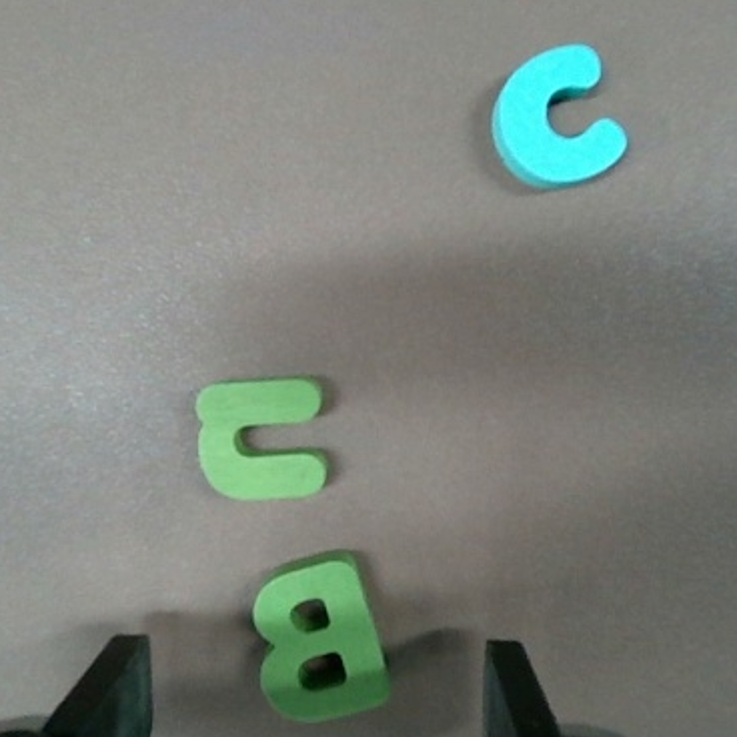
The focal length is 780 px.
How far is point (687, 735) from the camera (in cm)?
16.2
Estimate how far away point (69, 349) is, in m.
0.157
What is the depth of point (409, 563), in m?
0.160
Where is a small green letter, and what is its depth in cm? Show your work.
Pixel: (325, 671)
Endpoints: (291, 563), (335, 717)
Size in pixels = sqrt((335 - 291)^2 + (717 - 563)^2) = 160 px
Actual size: about 3.3 cm
Distance from the camera = focal length * actual size / size in pixels = 780 * 3.3 / 160 = 16.1 cm
